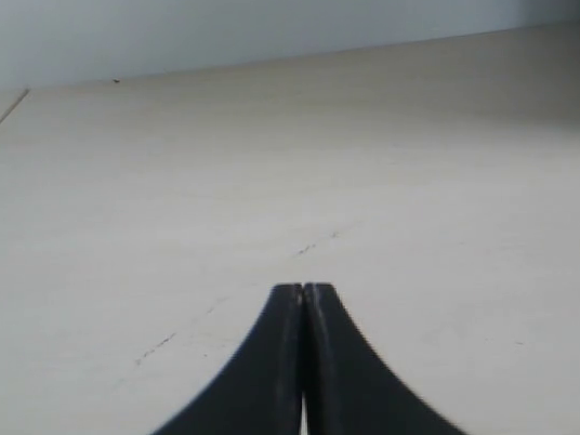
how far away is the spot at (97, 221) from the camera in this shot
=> 44.2 cm
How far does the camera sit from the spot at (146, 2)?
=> 61.0 cm
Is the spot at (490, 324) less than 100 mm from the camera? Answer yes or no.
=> no
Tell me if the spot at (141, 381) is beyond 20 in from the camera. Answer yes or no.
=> no
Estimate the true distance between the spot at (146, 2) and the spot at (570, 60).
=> 47.3 cm
